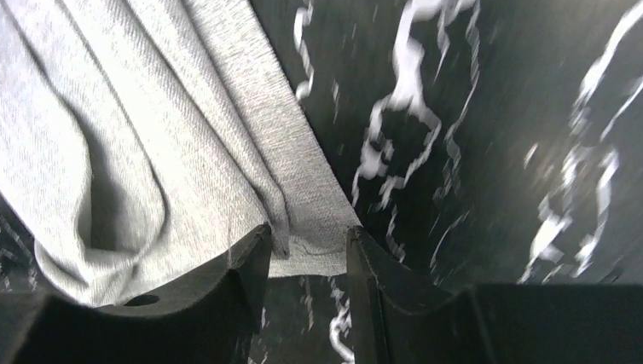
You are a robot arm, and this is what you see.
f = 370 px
1. What is the distance between the camera and point (564, 193)?
A: 457 millimeters
B: 116 millimeters
C: 230 millimeters
D: 58 millimeters
B
2. What is the depth value of point (91, 135)?
A: 97 millimeters
B: 309 millimeters
C: 550 millimeters
D: 173 millimeters
D
3. So how far away from us is point (626, 126) in this picture?
A: 202 millimeters
B: 103 millimeters
B
4. Would point (241, 97) be more than 200 millimeters from the camera in this shot?
A: Yes
B: No
B
5. From this vantage point, how far off is point (141, 38)?
A: 213 millimeters
B: 141 millimeters
B
6. Judging from the image, how far is point (91, 135) from point (626, 126)?
A: 206 millimeters
B: 104 millimeters
A
7. dist point (241, 97) to point (501, 312)?
A: 126 millimeters
B: 271 millimeters
A
